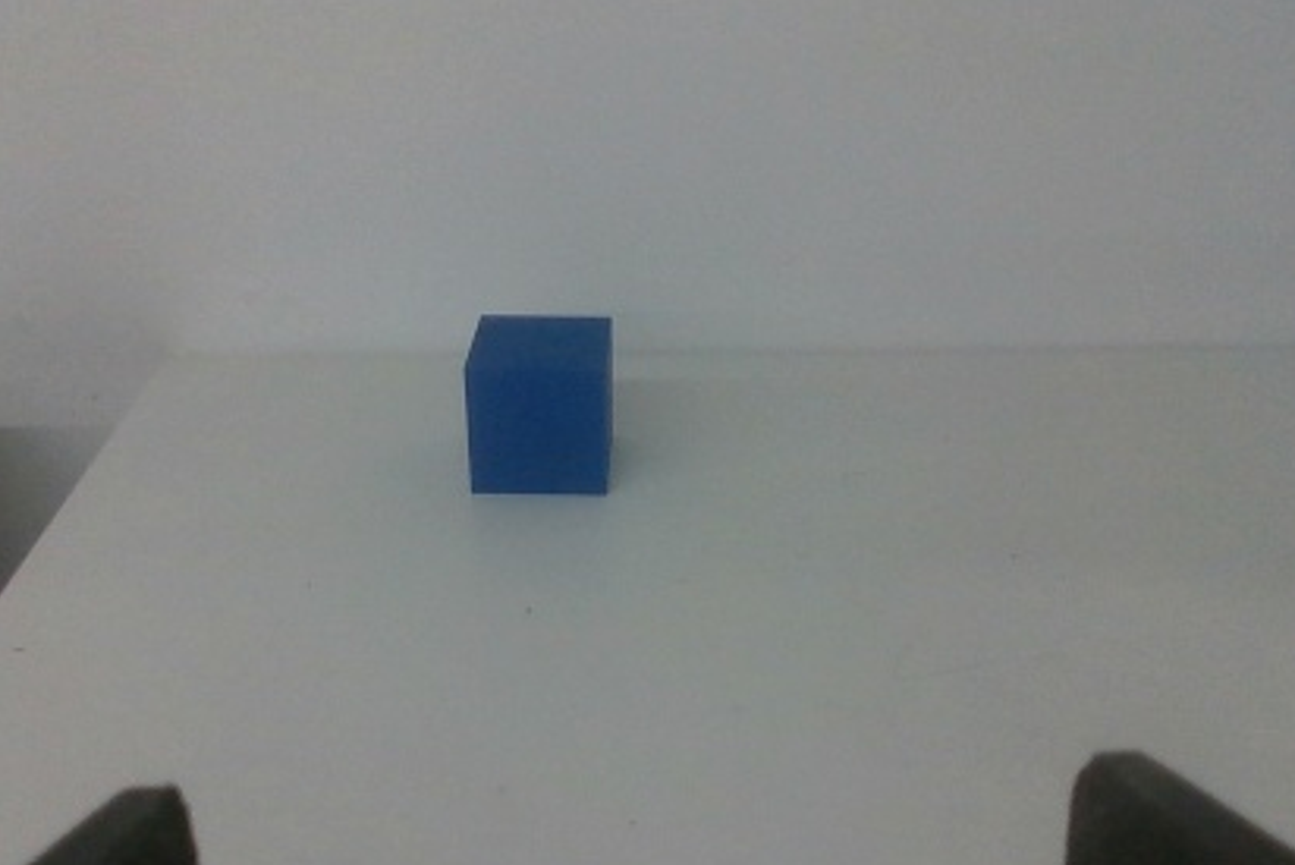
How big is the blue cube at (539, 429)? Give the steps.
Real span ~ 6.6 cm
Opposite edges: (539, 319), (539, 492)
Span in pixels = 492 - 319 = 173 px
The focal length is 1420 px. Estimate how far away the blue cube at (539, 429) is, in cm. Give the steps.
Depth = focal length * real span / span in pixels = 1420 * 6.6 / 173 = 54.2 cm
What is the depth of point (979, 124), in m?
0.602
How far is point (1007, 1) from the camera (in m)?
0.577
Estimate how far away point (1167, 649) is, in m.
0.438
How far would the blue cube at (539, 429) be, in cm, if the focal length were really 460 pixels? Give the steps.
Depth = focal length * real span / span in pixels = 460 * 6.6 / 173 = 17.5 cm
